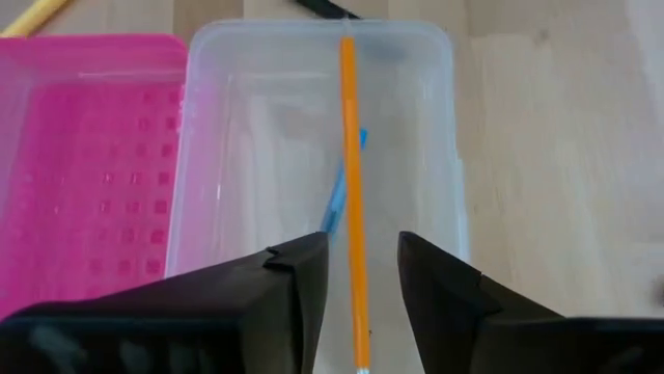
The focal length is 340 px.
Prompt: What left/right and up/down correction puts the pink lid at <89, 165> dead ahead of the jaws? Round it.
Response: Left 0.16 m, then up 0.00 m

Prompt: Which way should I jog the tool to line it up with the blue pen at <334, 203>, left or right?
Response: Left

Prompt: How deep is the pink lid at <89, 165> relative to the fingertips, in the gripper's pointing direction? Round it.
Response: 0.10 m

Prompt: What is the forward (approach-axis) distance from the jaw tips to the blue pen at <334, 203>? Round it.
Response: 0.07 m

